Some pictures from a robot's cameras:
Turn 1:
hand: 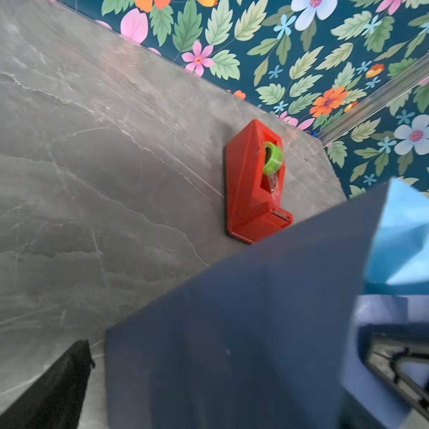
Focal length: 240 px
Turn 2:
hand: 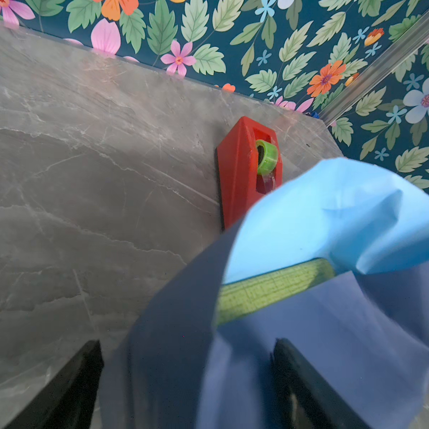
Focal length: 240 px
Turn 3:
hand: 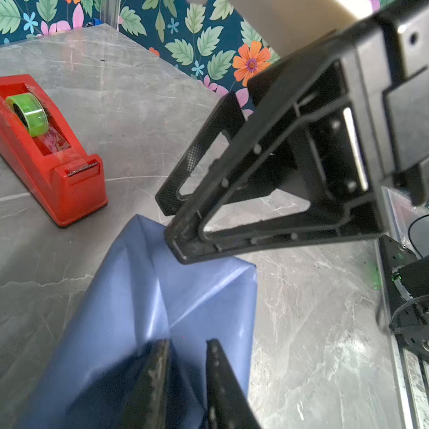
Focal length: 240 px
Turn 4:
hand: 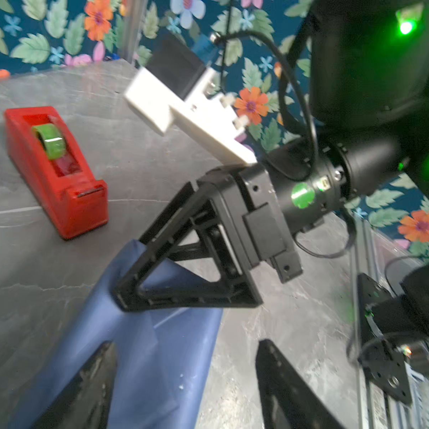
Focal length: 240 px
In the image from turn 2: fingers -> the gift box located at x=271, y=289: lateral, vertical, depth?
1.7 inches to the right, 0.0 inches up, 1.3 inches forward
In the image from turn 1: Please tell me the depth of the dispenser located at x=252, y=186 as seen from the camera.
11.7 inches
